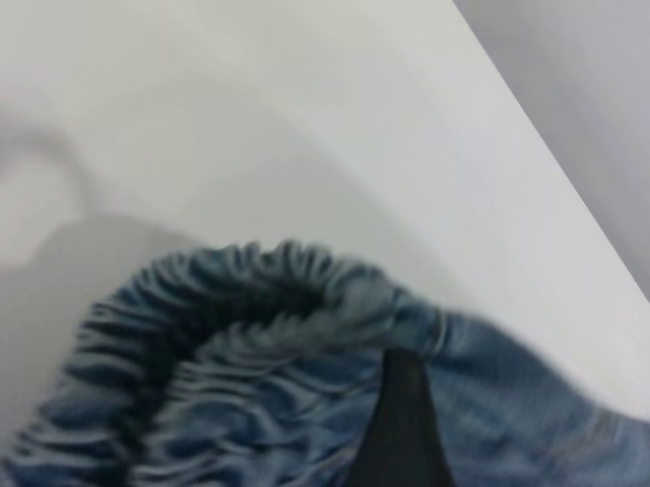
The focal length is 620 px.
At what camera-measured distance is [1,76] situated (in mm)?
130

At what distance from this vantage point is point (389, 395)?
0.104m

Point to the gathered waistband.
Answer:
(244, 335)

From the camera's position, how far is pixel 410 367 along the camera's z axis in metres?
0.115
